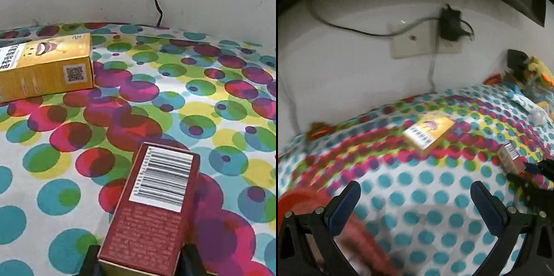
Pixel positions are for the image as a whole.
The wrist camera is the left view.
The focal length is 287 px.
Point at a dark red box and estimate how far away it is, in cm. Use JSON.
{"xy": [153, 216], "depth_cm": 11.1}
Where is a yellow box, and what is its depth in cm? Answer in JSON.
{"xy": [41, 66], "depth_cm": 19.7}
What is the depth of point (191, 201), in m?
0.115
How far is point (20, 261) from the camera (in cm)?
12.8
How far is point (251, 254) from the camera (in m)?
0.129
